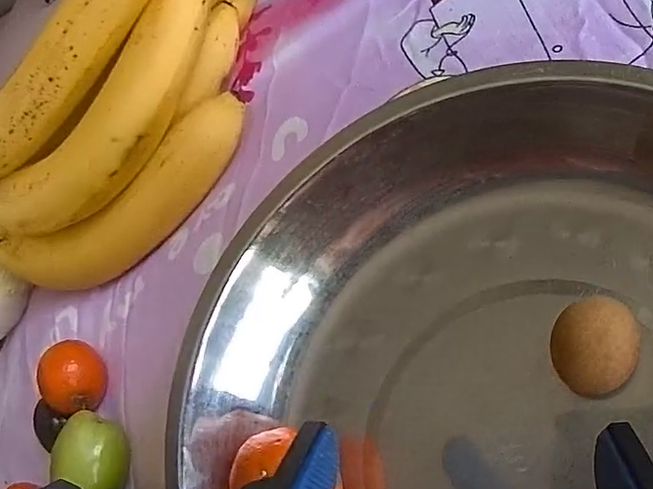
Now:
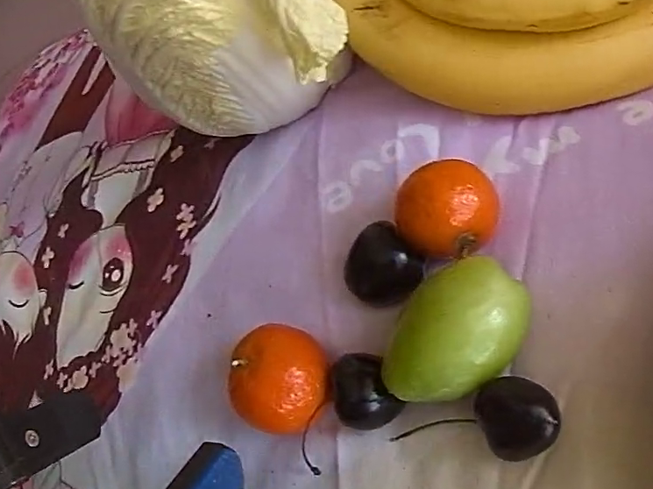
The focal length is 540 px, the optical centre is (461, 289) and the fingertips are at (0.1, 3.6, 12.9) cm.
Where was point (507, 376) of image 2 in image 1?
out of view
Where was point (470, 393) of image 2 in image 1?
out of view
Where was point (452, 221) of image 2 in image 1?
[65, 389]
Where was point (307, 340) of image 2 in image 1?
out of view
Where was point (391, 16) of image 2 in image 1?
[12, 242]
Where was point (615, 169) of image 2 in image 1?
[161, 304]
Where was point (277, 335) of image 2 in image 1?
out of view
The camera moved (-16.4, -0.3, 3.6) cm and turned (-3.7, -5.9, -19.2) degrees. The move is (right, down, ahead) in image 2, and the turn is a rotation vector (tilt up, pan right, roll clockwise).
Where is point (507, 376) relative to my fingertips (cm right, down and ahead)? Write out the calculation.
Match in image 1: out of view, so can't triangulate
Depth ≈ 16.9 cm
Right of the camera = (x - centre x) * depth / focal length = (507 - 461) * 16.9 / 540 = 1.4 cm
Down from the camera = (y - centre y) * depth / focal length = (376 - 289) * 16.9 / 540 = 2.7 cm
Offset = (right, down, depth) - fingertips = (1.4, 2.7, 16.9) - (0.1, 3.6, 12.9) = (1.3, -0.9, 4.0) cm
Between the fingers? no
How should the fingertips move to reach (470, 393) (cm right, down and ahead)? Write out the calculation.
Match in image 1: out of view, so can't triangulate
Depth ≈ 17.1 cm
Right of the camera = (x - centre x) * depth / focal length = (470 - 461) * 17.1 / 540 = 0.3 cm
Down from the camera = (y - centre y) * depth / focal length = (393 - 289) * 17.1 / 540 = 3.3 cm
Offset = (right, down, depth) - fingertips = (0.3, 3.3, 17.1) - (0.1, 3.6, 12.9) = (0.2, -0.3, 4.2) cm
Between the fingers? no
